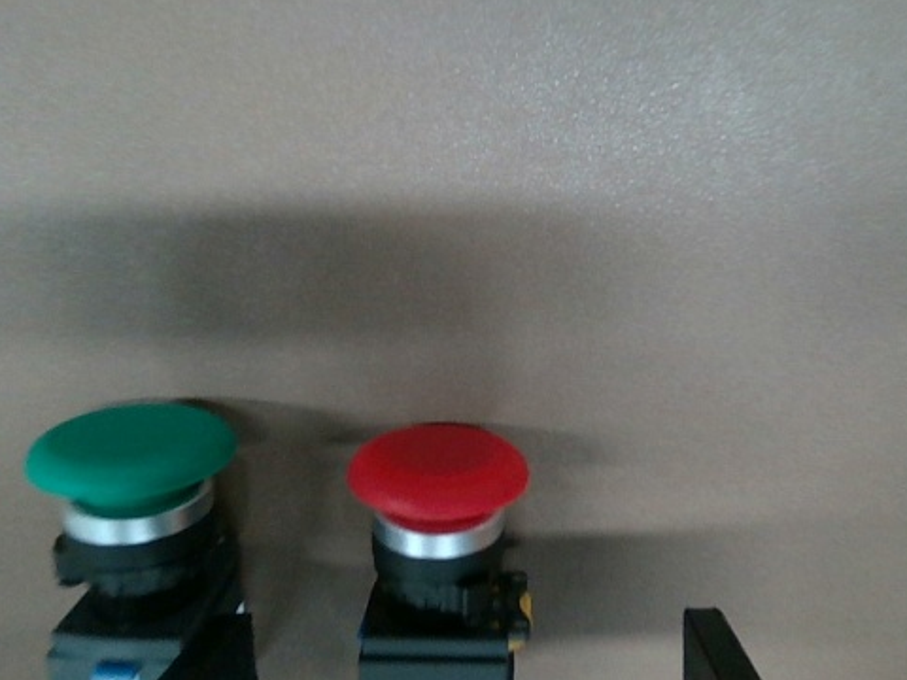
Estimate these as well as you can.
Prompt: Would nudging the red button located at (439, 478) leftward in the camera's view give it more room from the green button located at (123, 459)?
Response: no

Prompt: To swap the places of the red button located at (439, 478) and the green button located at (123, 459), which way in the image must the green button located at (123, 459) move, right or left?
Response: right

